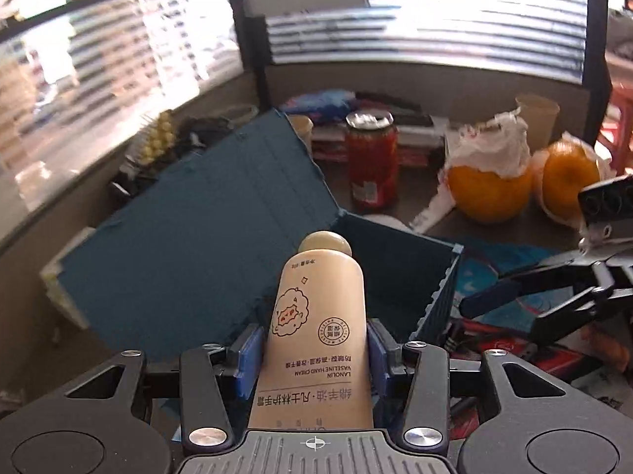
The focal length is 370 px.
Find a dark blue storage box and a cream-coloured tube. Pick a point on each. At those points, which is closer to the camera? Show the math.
Dark blue storage box: pixel (186, 266), depth ≈ 21.5 cm
Cream-coloured tube: pixel (314, 379), depth ≈ 10.7 cm
Comparison: 10.7 < 21.5
Closer: cream-coloured tube
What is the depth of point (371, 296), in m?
0.341
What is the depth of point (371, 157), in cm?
42.3
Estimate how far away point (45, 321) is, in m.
0.359
